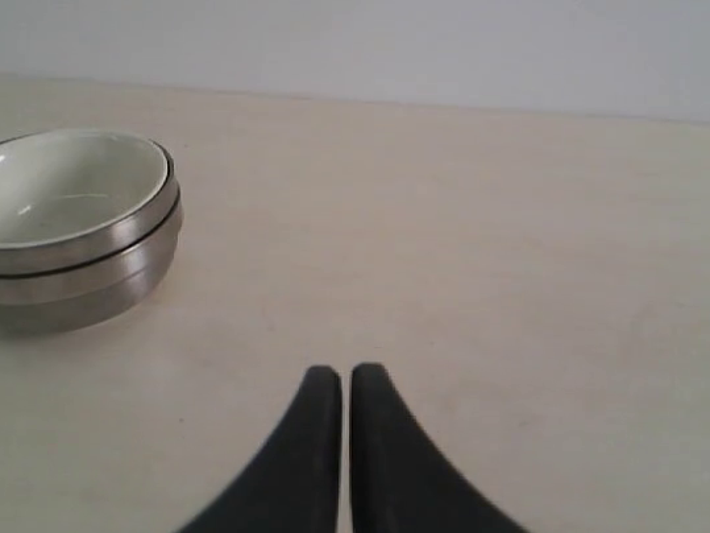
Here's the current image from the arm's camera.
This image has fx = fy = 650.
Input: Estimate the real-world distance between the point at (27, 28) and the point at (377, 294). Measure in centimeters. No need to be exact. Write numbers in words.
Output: Fifty-two centimetres.
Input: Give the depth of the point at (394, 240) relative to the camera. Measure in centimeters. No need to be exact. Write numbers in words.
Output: Forty-seven centimetres.
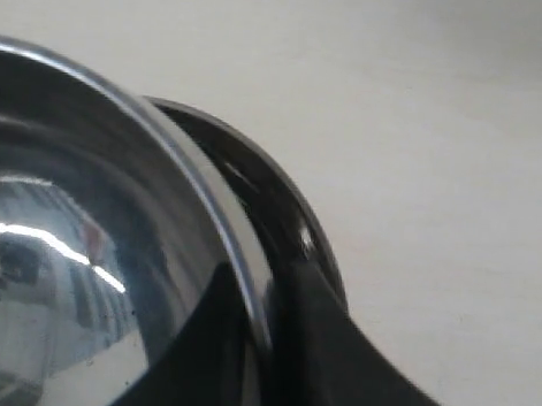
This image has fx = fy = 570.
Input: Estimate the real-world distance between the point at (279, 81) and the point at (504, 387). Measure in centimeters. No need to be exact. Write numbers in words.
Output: Thirteen centimetres.
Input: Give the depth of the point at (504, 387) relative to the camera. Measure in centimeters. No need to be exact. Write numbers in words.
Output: Nineteen centimetres.
